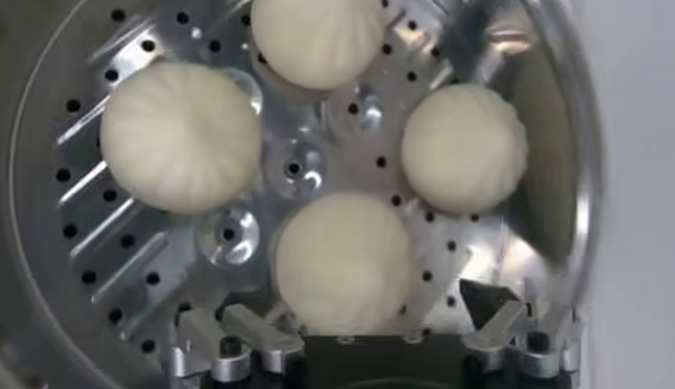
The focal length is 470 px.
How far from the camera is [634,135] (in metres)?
0.45

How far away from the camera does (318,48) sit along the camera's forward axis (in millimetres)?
229

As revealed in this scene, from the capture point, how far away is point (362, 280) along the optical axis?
22.3 centimetres

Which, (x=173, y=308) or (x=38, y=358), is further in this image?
(x=173, y=308)

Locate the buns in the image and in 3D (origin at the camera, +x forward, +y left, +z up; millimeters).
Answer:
(342,253), at (219, -2, -27)

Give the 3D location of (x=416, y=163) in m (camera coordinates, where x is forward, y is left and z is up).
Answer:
(0.252, -0.043, 0.017)

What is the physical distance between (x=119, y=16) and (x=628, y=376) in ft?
1.73

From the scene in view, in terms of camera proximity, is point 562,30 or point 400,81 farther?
point 400,81

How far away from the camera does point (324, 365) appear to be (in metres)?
0.15

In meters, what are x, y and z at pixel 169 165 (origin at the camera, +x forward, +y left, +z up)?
(0.209, 0.075, 0.013)

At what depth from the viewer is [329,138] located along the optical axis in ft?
0.88

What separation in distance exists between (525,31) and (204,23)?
0.588 feet

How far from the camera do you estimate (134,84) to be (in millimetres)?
216

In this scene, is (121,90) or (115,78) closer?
(121,90)

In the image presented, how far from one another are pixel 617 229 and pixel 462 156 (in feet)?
1.06

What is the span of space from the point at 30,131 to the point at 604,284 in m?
0.50

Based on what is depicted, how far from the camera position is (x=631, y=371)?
450 mm

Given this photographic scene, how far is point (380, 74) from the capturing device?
0.28 metres
